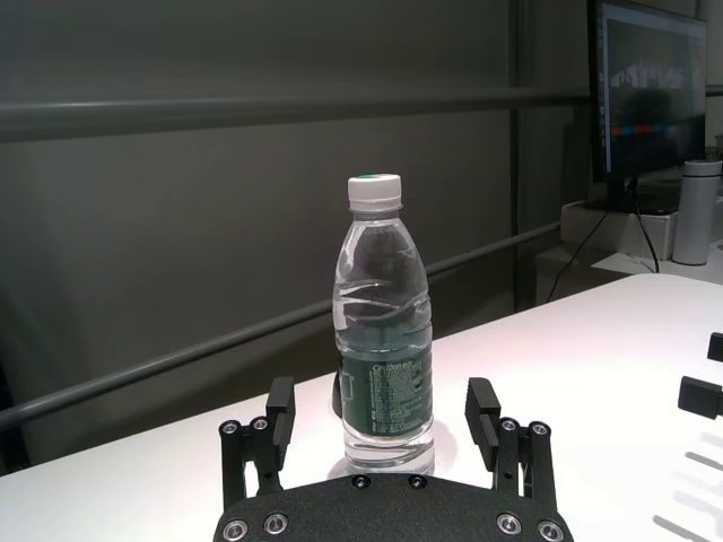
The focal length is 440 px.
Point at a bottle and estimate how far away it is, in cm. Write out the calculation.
Position in the image: (384, 339)
Edge pixels: (333, 323), (431, 322)
Apparent span = sqrt((431 - 333)^2 + (323 - 322)^2) = 98 px
Actual span: about 6.2 cm
Depth = focal length * actual span / apparent span = 440 * 6.2 / 98 = 27.8 cm
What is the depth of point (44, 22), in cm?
61.7
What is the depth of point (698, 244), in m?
0.963
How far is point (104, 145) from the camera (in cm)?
68.7
